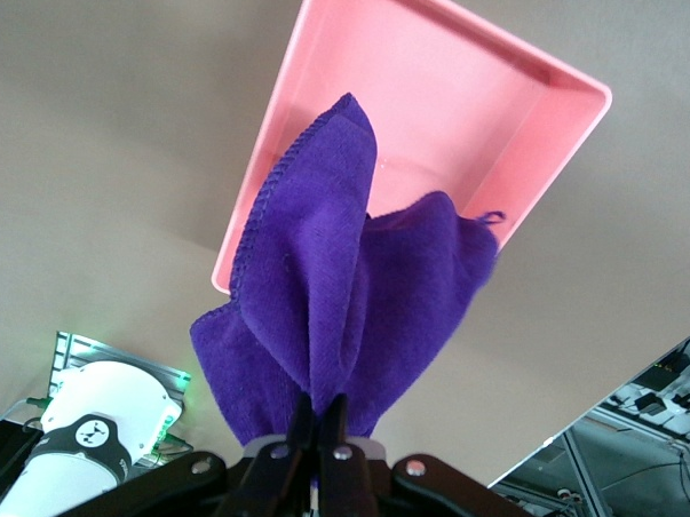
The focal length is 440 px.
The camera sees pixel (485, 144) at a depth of 18 in.
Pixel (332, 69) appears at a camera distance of 17 in.
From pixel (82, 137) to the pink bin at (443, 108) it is 15 in.
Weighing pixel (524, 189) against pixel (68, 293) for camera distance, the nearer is pixel (524, 189).
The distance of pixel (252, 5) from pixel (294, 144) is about 11 in.
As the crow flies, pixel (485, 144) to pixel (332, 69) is 7 in.
